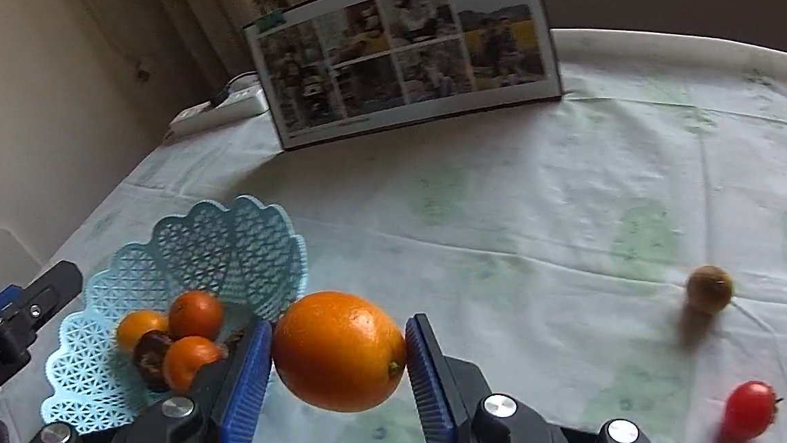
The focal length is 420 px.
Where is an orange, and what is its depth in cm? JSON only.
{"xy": [340, 352], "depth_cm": 10.9}
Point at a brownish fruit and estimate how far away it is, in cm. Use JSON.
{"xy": [196, 312], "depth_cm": 26.1}
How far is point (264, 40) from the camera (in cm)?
40.8
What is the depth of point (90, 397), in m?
0.250
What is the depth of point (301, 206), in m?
0.369
